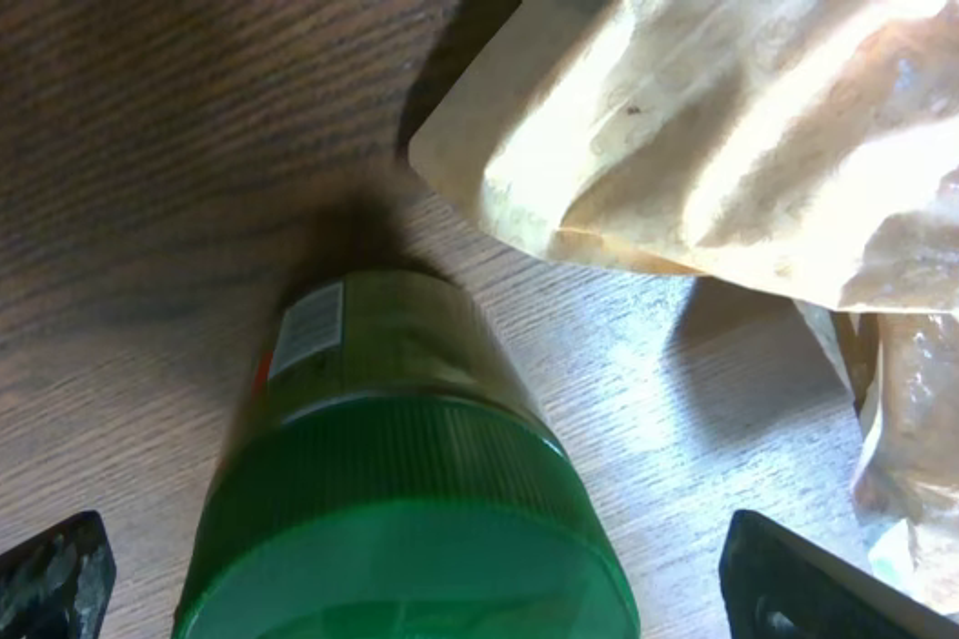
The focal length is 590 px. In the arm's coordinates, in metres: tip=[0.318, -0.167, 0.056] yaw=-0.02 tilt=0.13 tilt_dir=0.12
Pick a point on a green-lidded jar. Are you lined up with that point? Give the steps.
Green-lidded jar: pixel (403, 539)
Spot straight below the gripper: (419, 543)
Gap right in the picture ~ -0.004 m
Gap up in the picture ~ 0.019 m
Picture right, in the arm's axes = (cos(yaw), sin(yaw)) = (cos(-0.02), sin(-0.02)) = (1.000, -0.020)
Picture up, in the arm's axes = (-sin(yaw), cos(yaw)) = (0.020, 1.000)
Move = gap right * picture right + gap up * picture up = -0.004 * (1.000, -0.020) + 0.019 * (0.020, 1.000) = (-0.004, 0.019) m
Goal = tip + move = (0.318, -0.167) + (-0.004, 0.019) = (0.314, -0.148) m
Length of the move = sqrt((-0.004)**2 + 0.019**2) = 0.019 m
Lined up (within 0.02 m)? 0.019 < 0.02, so yes
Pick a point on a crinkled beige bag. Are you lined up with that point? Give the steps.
Crinkled beige bag: pixel (756, 142)
Spot straight below the gripper: (419, 543)
Gap right in the picture ~ 0.065 m
Gap up in the picture ~ 0.058 m
Picture right, in the arm's axes = (cos(yaw), sin(yaw)) = (cos(-0.02), sin(-0.02)) = (1.000, -0.020)
Picture up, in the arm's axes = (-sin(yaw), cos(yaw)) = (0.020, 1.000)
Move = gap right * picture right + gap up * picture up = 0.065 * (1.000, -0.020) + 0.058 * (0.020, 1.000) = (0.066, 0.057) m
Goal = tip + move = (0.318, -0.167) + (0.066, 0.057) = (0.384, -0.110) m
Length of the move = sqrt(0.066**2 + 0.057**2) = 0.087 m
Lined up (within 0.02 m)? 0.087 >= 0.02, so no
